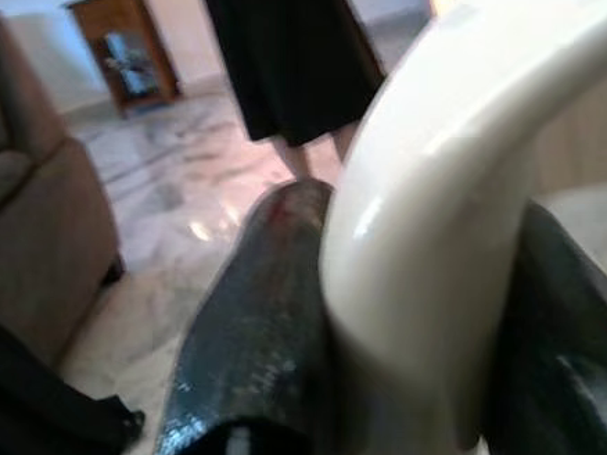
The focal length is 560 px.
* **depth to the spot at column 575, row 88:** 7 cm
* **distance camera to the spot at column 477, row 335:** 6 cm
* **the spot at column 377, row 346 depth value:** 6 cm
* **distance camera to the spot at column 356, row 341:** 6 cm
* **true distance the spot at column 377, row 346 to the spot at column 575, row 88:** 4 cm
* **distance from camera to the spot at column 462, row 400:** 7 cm
